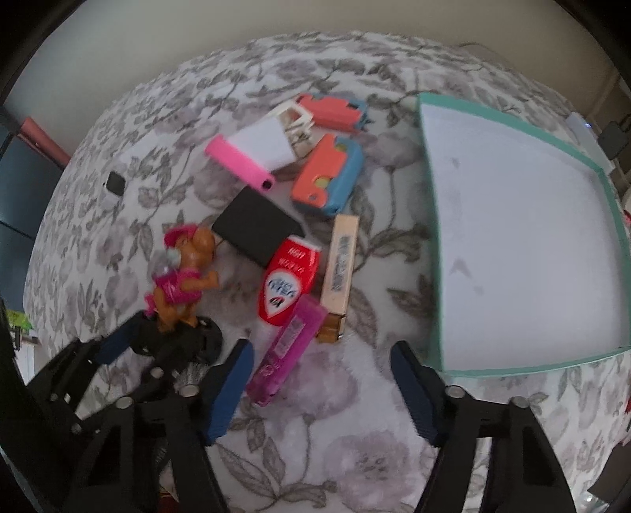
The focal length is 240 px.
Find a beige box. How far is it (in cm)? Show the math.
Position in the image: (339, 272)
Opposite edges: (328, 342), (347, 215)
Apparent span = √((347 - 328)² + (342 - 215)²) = 128 px
Physical span ≈ 8.0 cm
Distance from the camera = focal length · physical span / apparent span = 240 · 8.0 / 128 = 15.0 cm
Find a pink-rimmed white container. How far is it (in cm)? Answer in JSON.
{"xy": [256, 158], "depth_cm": 15.3}
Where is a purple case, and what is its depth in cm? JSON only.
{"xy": [290, 349], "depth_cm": 13.2}
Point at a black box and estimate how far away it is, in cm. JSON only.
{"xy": [256, 226], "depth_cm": 15.0}
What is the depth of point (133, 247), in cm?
19.8
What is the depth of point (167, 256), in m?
0.143
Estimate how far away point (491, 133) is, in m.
0.171
